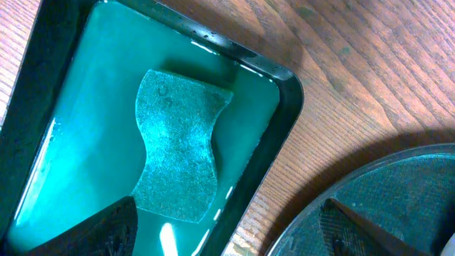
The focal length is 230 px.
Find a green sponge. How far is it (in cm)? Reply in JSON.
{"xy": [178, 156], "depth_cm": 18.3}
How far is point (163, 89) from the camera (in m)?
0.172
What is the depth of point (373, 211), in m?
0.225
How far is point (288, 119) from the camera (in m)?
0.179
